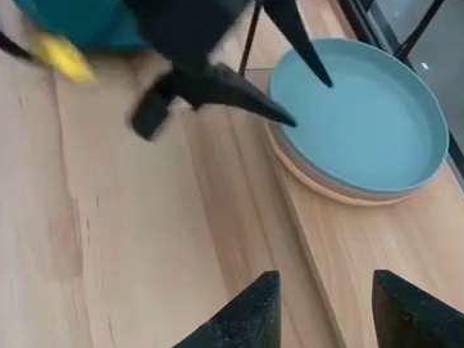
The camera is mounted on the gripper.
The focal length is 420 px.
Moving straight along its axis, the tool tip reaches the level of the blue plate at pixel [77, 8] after 36.8 cm.
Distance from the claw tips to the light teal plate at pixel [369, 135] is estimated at 34.8 cm.
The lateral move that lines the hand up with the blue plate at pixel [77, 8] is 22.9 cm to the left.
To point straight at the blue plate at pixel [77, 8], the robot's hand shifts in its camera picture up.
